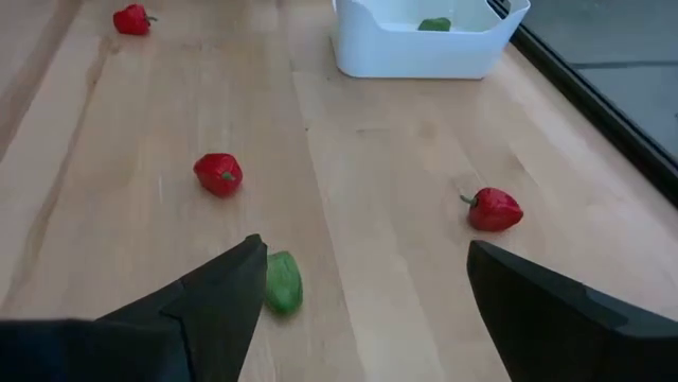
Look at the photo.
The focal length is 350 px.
- Which way must the white tray at 382,48 move to reach the pepper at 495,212, left or right?
= right
- The white tray at 382,48 is the goal: which vertical direction on screen gets the pepper there?
= up
